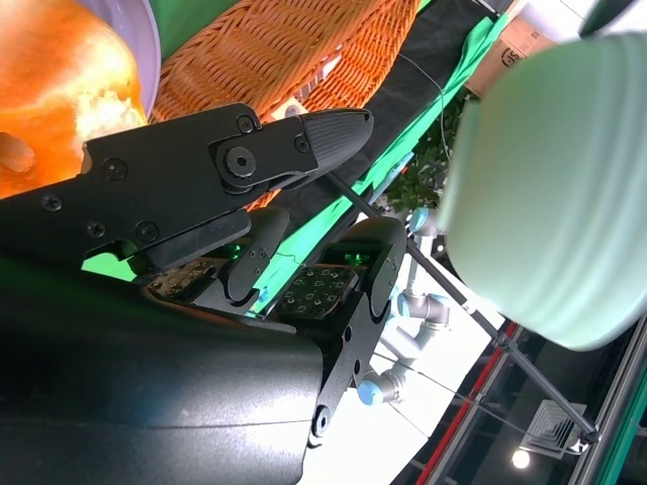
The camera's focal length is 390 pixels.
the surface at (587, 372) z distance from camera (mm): 2060
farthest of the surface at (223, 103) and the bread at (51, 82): surface at (223, 103)
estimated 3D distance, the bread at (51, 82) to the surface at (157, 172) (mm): 90
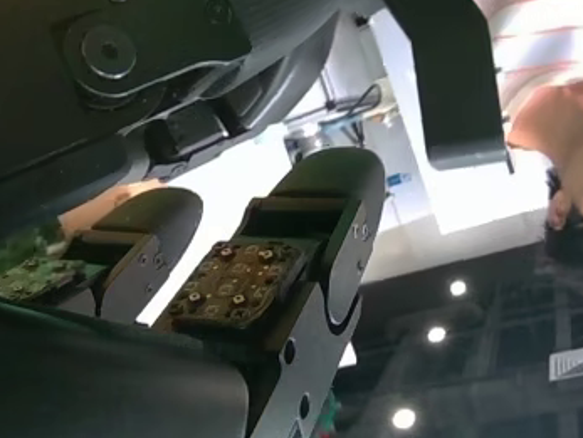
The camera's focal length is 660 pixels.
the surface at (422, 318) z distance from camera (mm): 4359
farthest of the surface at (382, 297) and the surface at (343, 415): surface at (382, 297)
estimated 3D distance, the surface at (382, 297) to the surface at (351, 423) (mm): 1090
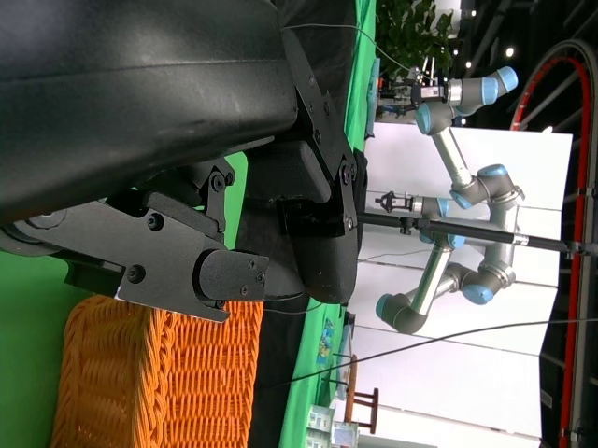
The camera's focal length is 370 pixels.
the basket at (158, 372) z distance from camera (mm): 193
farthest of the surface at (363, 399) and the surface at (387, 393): surface at (387, 393)
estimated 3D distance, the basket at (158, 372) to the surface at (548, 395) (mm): 5259
